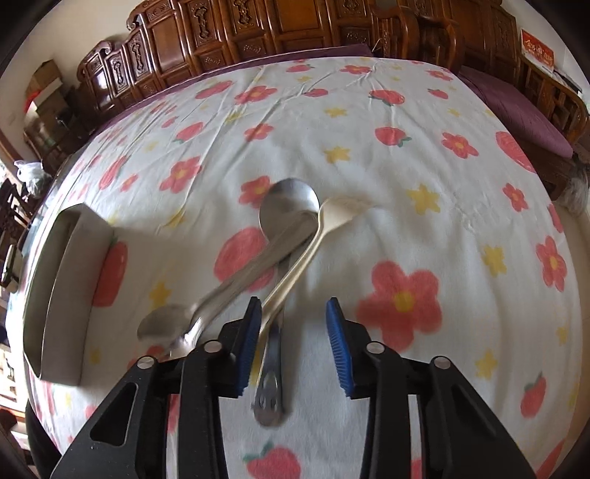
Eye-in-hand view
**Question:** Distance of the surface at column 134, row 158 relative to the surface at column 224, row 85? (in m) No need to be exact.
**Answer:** I get 0.22 meters.

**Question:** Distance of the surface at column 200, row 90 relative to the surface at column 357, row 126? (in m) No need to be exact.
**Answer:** I get 0.37 meters.

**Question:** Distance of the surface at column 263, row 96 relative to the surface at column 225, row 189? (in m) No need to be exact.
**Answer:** I get 0.19 meters.

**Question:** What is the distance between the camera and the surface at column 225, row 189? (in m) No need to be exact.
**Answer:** It's about 0.19 meters away.

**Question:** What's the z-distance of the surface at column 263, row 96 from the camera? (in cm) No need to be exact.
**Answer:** Close to 28 centimeters.

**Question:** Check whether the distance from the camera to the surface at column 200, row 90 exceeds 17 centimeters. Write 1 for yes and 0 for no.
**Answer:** 1

